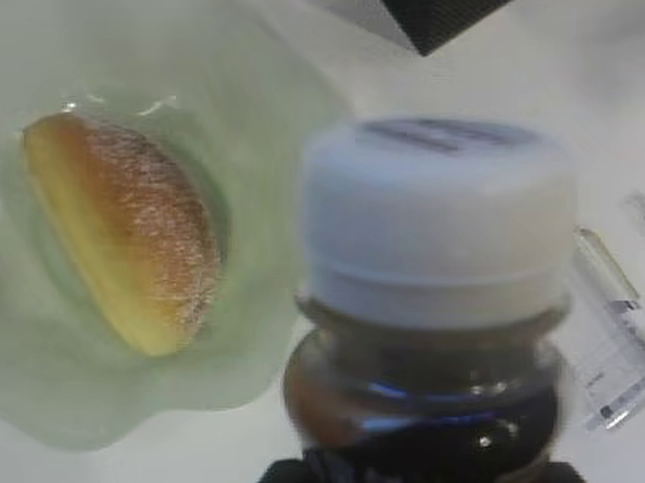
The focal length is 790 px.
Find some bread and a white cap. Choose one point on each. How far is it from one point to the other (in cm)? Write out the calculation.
Bread: pixel (127, 215), depth ≈ 33.4 cm
White cap: pixel (436, 226), depth ≈ 7.9 cm
Difference across the image ≈ 12.6 cm
Depth difference = 33.4 - 7.9 = 25.5 cm
Distance = √(difference across the image² + depth difference²) = √(12.6² + 25.5²) = 28.4 cm
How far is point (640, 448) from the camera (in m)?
0.396
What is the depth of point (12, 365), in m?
0.379
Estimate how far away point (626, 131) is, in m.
0.423
